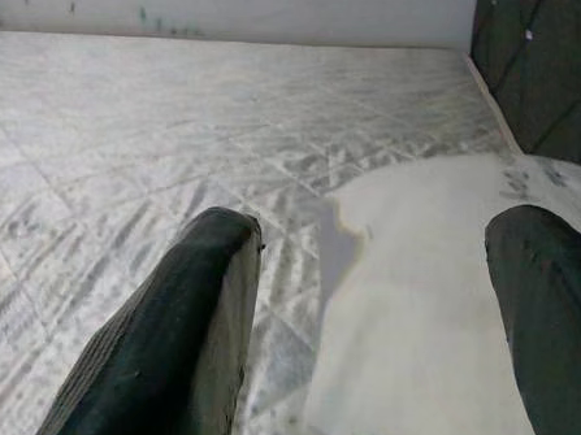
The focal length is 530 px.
What's the camera's distance to the pillow at (436, 327)? 13.4 inches
Where along the depth axis is point (529, 281), counting from the camera? 3.3 inches
Give me the depth of point (335, 421). 13.1 inches
Please identify which of point (316, 203) and point (519, 18) is nearest the camera. point (316, 203)
Say the depth of point (185, 201). 29.3 inches
is point (83, 272) further away than 12 inches from cam yes
Say the depth of point (377, 98). 40.2 inches
